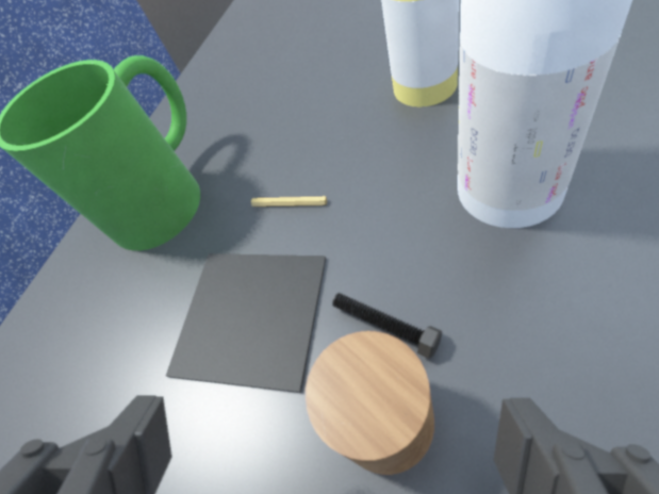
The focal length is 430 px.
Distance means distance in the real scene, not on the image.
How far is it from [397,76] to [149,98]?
25.72 inches

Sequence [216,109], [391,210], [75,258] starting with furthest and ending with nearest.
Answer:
1. [216,109]
2. [75,258]
3. [391,210]

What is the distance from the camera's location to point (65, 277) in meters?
0.273

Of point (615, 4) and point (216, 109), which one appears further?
point (216, 109)

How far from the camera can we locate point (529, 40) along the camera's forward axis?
0.442 feet

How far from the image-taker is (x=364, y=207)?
24.7 centimetres

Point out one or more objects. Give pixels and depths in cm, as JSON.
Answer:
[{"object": "tile", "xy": [250, 322], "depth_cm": 22.1}, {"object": "cylinder", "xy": [372, 401], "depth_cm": 14.1}, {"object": "bottle", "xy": [529, 94], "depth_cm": 15.0}, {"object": "bolt", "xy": [392, 325], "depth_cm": 19.5}, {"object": "mug", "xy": [104, 149], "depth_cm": 21.1}]

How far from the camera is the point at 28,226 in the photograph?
2.009ft

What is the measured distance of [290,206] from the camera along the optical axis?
0.855ft

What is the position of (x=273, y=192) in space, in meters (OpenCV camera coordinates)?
(-0.036, -0.035, 0.270)

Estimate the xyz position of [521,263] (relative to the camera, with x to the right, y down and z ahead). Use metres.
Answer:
(0.092, 0.008, 0.206)

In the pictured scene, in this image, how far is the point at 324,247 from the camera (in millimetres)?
238

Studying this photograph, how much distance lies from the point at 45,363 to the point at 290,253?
0.152 m

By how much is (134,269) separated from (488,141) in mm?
213

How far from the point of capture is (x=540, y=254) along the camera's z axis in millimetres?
206

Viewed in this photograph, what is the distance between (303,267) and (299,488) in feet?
0.340

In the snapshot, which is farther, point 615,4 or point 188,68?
point 188,68

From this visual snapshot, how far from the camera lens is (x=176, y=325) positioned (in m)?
0.234
